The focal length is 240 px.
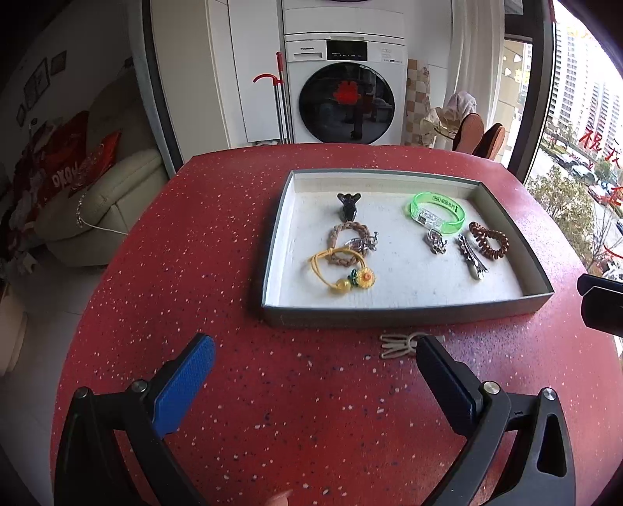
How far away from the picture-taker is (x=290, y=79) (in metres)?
0.899

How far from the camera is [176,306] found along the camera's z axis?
17.4cm

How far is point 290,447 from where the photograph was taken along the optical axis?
10.7 centimetres

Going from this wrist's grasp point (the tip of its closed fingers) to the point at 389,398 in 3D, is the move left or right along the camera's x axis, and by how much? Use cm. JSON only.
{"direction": "right", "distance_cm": 4.5}

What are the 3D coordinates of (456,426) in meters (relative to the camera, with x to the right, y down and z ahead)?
(0.050, 0.056, 0.060)

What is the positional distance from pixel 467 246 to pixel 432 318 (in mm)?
92

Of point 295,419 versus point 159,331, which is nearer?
point 295,419

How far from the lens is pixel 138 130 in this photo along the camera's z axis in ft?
2.821

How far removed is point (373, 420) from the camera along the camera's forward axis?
0.115 m

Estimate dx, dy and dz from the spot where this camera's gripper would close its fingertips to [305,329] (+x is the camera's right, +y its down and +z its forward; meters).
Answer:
(-0.006, 0.007, 0.026)

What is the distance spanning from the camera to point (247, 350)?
5.86 inches

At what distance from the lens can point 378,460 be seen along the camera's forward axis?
0.321ft

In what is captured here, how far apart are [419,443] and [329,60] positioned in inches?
50.38

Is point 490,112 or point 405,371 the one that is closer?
point 405,371

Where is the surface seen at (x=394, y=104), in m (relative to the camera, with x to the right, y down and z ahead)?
(0.406, -0.826, 0.972)

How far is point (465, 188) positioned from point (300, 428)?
0.306 m

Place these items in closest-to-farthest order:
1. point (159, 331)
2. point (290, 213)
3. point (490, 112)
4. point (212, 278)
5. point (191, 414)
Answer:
point (191, 414)
point (159, 331)
point (212, 278)
point (290, 213)
point (490, 112)

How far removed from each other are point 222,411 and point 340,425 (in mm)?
71

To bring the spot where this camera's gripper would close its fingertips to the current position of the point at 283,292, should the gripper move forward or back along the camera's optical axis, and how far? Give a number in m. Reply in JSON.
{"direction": "forward", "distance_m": 0.044}

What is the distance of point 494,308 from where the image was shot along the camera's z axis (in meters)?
0.140

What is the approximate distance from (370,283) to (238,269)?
0.108 metres

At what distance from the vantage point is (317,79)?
2.930 ft

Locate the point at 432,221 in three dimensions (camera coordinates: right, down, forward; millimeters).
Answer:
(117, -45, 217)

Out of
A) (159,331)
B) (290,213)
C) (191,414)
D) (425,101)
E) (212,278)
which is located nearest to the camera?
(191,414)

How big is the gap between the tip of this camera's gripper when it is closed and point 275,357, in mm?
37

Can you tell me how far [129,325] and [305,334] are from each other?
0.519 feet
